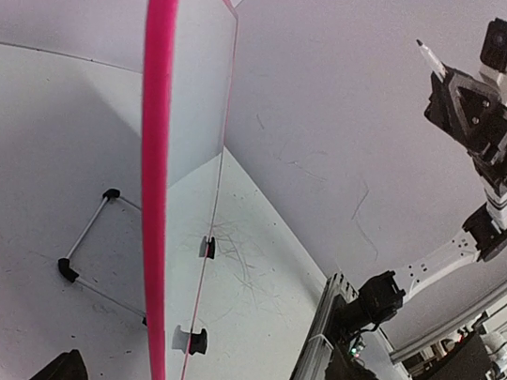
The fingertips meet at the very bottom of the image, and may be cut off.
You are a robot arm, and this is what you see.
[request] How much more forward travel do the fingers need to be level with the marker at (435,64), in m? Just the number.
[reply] 0.161
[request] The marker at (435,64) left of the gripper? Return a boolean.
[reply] false
